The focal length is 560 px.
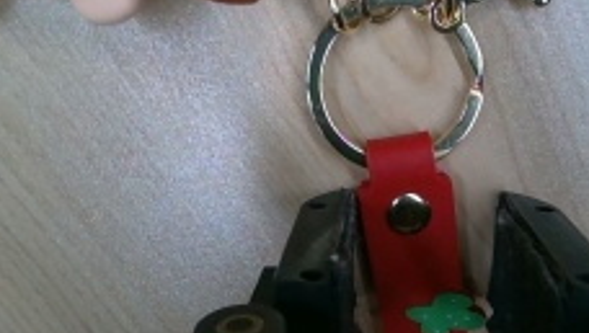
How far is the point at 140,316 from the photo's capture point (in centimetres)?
13.9

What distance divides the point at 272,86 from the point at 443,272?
0.173 ft

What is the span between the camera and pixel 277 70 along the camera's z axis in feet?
0.397

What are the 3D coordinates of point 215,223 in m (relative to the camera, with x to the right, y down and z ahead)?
(-0.017, 0.013, 0.131)

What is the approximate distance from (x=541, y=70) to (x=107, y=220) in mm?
102

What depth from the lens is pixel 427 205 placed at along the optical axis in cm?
11.8

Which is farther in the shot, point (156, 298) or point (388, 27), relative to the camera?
point (156, 298)

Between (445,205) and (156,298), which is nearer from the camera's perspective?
(445,205)

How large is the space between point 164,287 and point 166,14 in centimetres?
6.2

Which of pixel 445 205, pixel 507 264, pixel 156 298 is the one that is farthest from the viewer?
pixel 156 298

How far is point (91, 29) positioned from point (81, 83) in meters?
0.011

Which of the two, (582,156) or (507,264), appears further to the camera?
(582,156)

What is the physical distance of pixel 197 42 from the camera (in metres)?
0.122

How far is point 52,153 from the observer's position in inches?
5.16

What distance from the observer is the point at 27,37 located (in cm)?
12.5

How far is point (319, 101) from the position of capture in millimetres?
121

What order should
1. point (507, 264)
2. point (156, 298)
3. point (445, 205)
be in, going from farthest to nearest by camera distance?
point (156, 298), point (445, 205), point (507, 264)

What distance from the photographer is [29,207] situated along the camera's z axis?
13.5cm

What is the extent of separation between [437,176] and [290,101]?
0.035m

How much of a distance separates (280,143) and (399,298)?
0.139 feet

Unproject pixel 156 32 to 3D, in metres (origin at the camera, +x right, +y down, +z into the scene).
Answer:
(-0.027, -0.027, 0.122)

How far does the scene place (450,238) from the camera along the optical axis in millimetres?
113

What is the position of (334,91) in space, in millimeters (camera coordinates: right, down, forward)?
(9, -16, 122)
